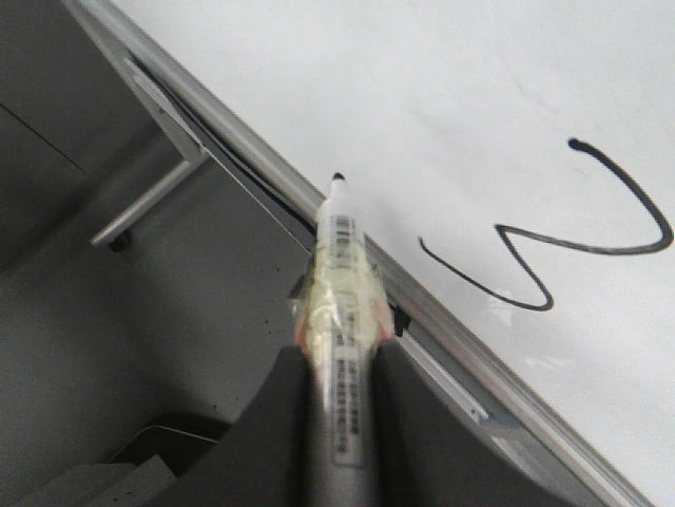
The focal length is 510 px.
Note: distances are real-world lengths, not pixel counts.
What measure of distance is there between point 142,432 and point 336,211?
3.027 ft

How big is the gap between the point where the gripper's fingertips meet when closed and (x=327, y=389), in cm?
1.8

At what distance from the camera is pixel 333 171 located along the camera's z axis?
0.274 metres

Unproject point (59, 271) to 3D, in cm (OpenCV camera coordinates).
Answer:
(-63.1, 6.6, 116.4)

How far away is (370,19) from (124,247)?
108.4 cm

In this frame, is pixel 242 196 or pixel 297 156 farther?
pixel 242 196

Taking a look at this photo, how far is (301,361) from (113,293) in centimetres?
115.7

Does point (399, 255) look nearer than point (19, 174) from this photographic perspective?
Yes

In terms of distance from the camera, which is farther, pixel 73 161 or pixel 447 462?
pixel 73 161

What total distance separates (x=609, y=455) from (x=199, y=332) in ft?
3.194

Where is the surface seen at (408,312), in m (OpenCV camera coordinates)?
(0.036, 0.038, 0.279)

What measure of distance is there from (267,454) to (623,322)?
0.180 m

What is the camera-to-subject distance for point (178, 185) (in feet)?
3.933

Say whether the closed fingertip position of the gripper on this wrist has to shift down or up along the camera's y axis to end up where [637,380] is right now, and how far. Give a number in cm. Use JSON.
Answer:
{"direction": "down", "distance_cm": 2.5}

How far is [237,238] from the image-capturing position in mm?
1161

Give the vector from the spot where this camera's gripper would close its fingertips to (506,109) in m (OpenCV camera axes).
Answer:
(0.061, -0.082, 0.078)

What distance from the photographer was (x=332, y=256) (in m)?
0.133

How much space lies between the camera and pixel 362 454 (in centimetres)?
9.1

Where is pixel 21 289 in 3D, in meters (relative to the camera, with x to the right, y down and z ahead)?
(-0.711, 0.106, 1.158)

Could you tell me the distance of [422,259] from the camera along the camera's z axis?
10.30 inches

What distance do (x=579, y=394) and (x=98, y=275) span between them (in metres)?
1.129

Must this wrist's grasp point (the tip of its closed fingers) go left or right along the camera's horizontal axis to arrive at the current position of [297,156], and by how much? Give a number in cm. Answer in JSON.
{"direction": "left", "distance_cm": 2.5}

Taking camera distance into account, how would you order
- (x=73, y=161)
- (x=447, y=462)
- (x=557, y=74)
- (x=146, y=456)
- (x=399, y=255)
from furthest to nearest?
(x=73, y=161)
(x=146, y=456)
(x=399, y=255)
(x=557, y=74)
(x=447, y=462)

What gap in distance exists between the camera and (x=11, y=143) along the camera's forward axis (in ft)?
2.938

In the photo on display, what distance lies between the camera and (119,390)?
1084mm

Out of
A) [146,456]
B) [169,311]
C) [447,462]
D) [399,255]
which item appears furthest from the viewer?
[169,311]

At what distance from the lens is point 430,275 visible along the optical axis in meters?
0.263
